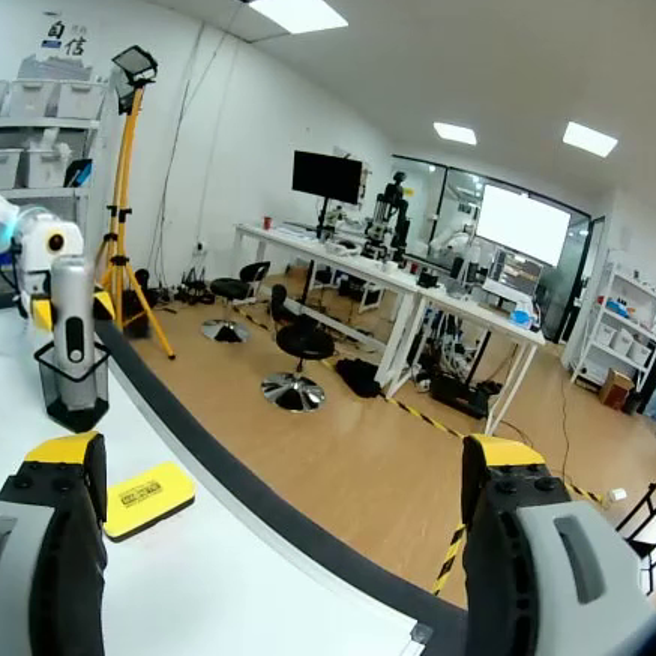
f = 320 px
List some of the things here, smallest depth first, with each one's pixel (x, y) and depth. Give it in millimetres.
yellow whiteboard eraser: [134, 505], 232 mm
white desk: [527, 341], 1244 mm
white projection screen: [511, 219], 1550 mm
black stool: [302, 340], 1667 mm
yellow tripod: [117, 269], 1758 mm
black stool: [224, 329], 2300 mm
black monitor: [338, 179], 2343 mm

